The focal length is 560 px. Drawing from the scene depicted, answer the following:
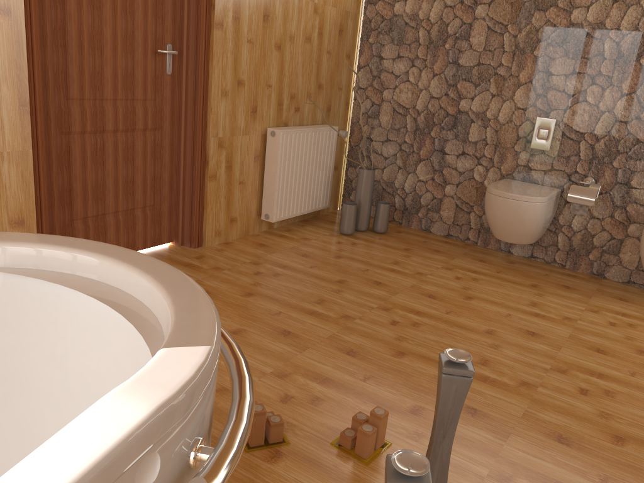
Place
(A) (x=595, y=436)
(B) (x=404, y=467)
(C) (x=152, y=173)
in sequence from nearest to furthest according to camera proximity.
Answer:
(B) (x=404, y=467) < (A) (x=595, y=436) < (C) (x=152, y=173)

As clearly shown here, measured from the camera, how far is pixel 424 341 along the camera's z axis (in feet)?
8.09

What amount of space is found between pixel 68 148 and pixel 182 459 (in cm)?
223

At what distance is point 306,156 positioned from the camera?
3773 mm

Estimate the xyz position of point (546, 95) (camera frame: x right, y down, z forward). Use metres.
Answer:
(1.41, -0.92, 3.51)

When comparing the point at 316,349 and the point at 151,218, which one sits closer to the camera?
the point at 316,349

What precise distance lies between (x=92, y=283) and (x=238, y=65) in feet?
7.60

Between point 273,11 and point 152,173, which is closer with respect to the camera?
point 152,173

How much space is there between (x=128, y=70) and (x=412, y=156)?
6.89ft

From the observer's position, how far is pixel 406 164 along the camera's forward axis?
13.5ft

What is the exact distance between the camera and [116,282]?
1145 millimetres

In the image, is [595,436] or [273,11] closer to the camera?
[595,436]

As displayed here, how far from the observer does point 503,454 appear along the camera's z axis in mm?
1769

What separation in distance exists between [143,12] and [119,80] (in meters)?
0.36

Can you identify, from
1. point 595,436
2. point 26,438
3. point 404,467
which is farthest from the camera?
point 595,436

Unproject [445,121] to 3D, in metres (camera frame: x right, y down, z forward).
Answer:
(0.86, -0.84, 3.90)

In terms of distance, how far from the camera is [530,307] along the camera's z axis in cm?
296

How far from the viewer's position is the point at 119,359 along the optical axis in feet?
3.79

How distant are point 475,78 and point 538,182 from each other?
0.81 meters

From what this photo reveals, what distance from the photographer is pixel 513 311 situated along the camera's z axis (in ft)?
9.47

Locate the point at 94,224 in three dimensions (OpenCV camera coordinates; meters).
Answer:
(-1.16, -0.09, 2.84)

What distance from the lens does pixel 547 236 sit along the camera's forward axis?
367 centimetres

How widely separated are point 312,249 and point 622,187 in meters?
1.92
